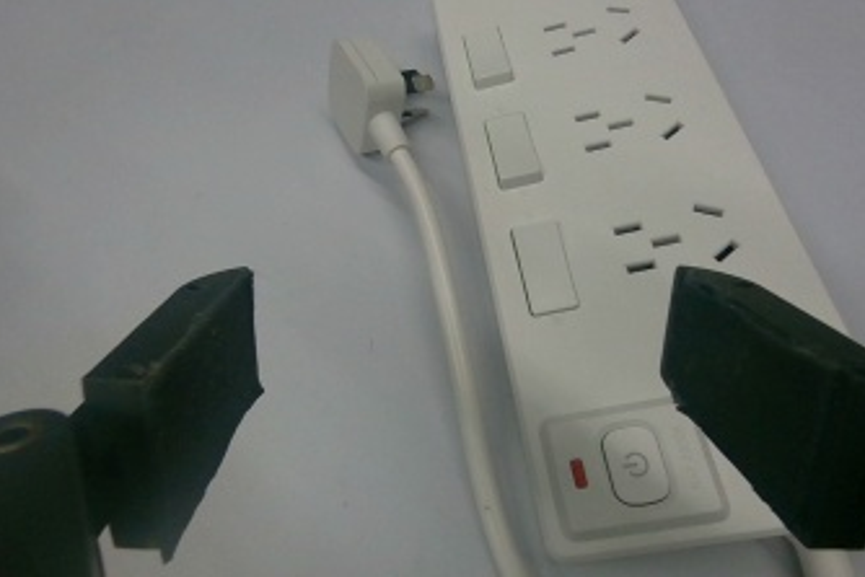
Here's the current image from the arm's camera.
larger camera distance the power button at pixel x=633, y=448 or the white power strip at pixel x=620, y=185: white power strip
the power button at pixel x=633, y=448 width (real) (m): 0.012
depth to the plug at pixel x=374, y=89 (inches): 7.9
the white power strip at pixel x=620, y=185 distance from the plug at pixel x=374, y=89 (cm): 9.0
